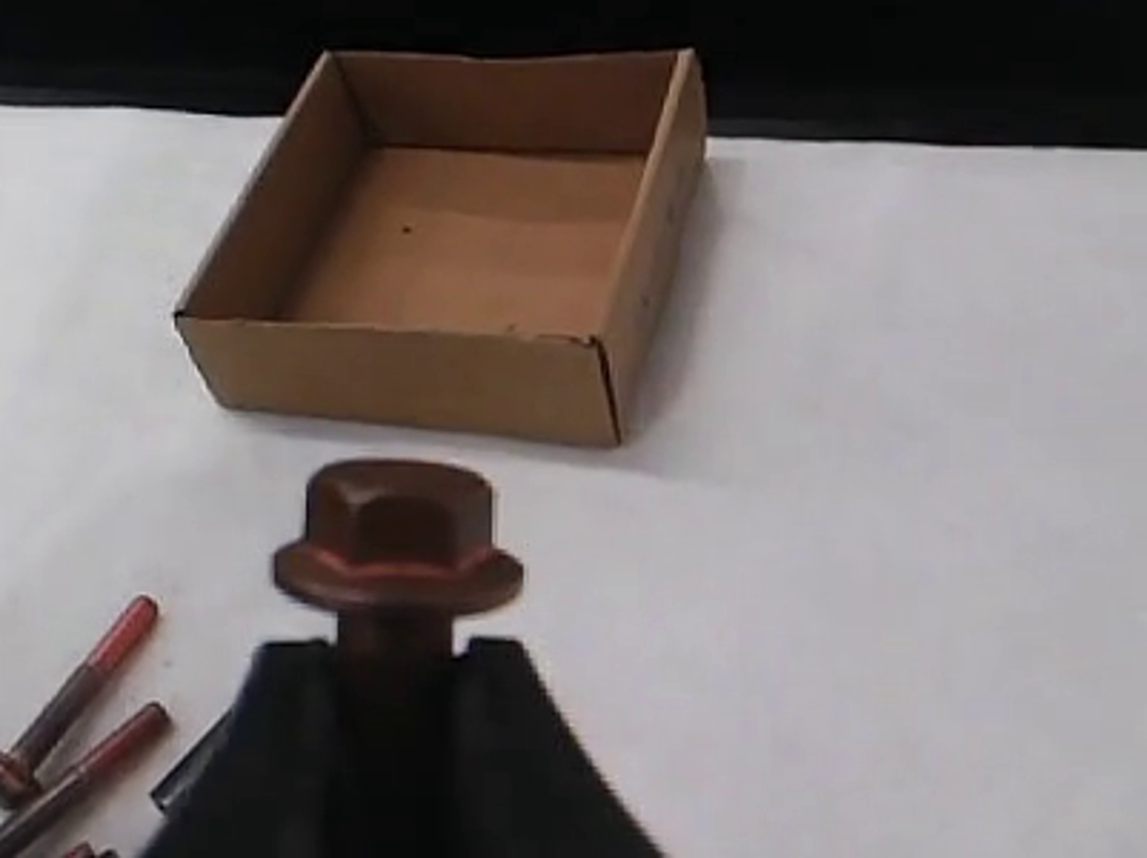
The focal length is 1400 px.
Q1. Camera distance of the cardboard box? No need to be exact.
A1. 52 centimeters

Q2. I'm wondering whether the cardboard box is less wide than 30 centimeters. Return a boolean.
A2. true

